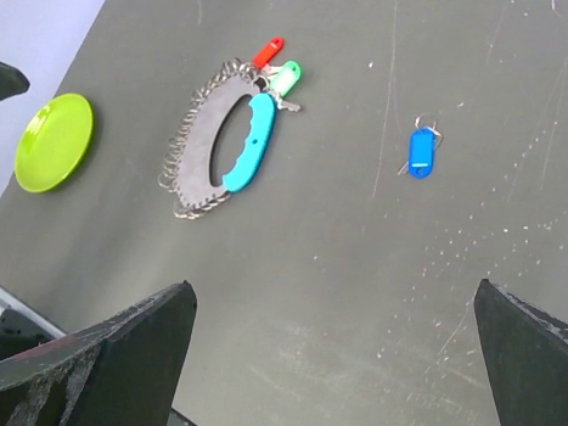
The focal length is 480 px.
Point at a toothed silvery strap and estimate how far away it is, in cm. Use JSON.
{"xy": [195, 162], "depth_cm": 56.0}
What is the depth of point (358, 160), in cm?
47.2
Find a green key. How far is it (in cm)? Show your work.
Position in the image: (286, 74)
Edge pixels: (275, 91), (298, 64)
Size in pixels = √((298 − 275)² + (91 − 64)²) = 35 px
Actual size ≈ 3.9 cm
Distance = focal length × actual size ÷ size in pixels = 480 × 3.9 ÷ 35 = 53.5 cm
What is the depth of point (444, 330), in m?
0.39
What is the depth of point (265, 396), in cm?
43.7
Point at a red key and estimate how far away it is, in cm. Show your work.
Position in the image: (268, 52)
Edge pixels: (254, 66), (282, 38)
Size in pixels = √((282 − 254)² + (66 − 38)²) = 40 px
Actual size ≈ 4.7 cm
Distance = focal length × actual size ÷ size in pixels = 480 × 4.7 ÷ 40 = 56.4 cm
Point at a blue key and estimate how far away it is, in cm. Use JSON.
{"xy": [421, 151], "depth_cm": 44.0}
